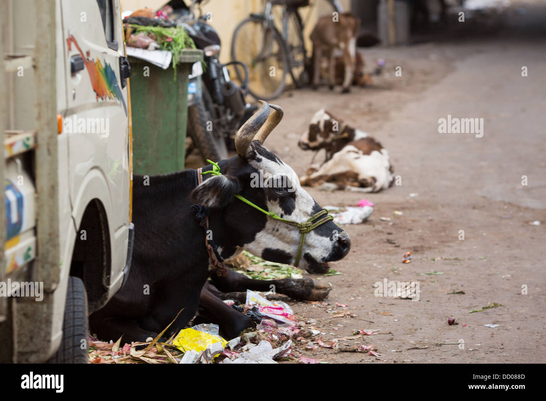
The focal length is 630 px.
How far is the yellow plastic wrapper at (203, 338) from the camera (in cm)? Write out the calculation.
Endpoints: (172, 342), (227, 342)
Actual size ≈ 31.9 cm
Apparent size = 227 - 172 = 55 px
Distance = focal length · actual size / apparent size = 630 · 31.9 / 55 = 365.4 cm
